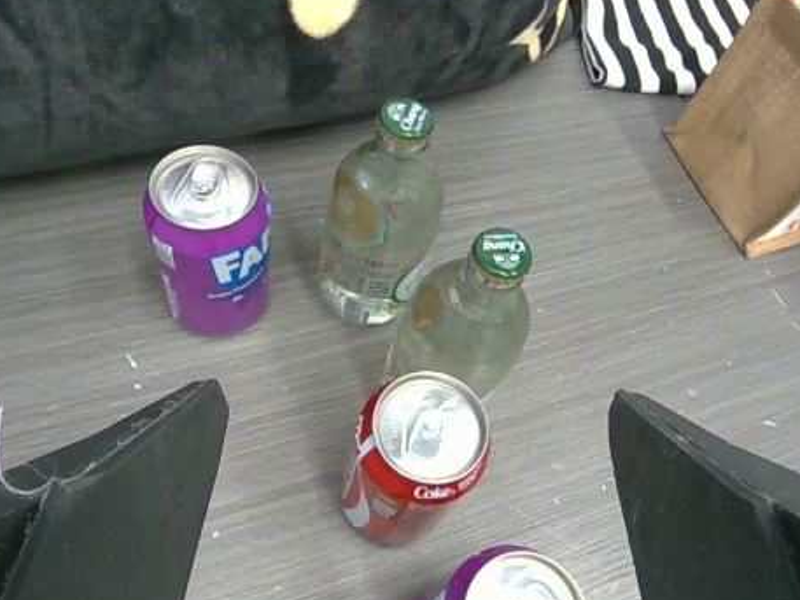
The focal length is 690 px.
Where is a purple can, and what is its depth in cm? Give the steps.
Pixel: (205, 207)
Edges: (156, 255), (269, 224)
Span in the image = sqrt((269 - 156)**2 + (255 - 224)**2) = 117 px
Real span ~ 6.1 cm
Depth = focal length * real span / span in the image = 690 * 6.1 / 117 = 36.0 cm
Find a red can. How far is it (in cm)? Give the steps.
Pixel: (419, 455)
Edges: (363, 409), (455, 501)
Span in the image = sqrt((455 - 363)**2 + (501 - 409)**2) = 130 px
Real span ~ 5.9 cm
Depth = focal length * real span / span in the image = 690 * 5.9 / 130 = 31.3 cm
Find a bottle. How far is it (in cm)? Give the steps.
Pixel: (387, 195)
Edges: (329, 200), (439, 224)
Span in the image = sqrt((439 - 329)**2 + (224 - 200)**2) = 113 px
Real span ~ 6.1 cm
Depth = focal length * real span / span in the image = 690 * 6.1 / 113 = 37.2 cm
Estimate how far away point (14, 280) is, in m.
0.426
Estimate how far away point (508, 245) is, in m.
0.300
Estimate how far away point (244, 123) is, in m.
0.435
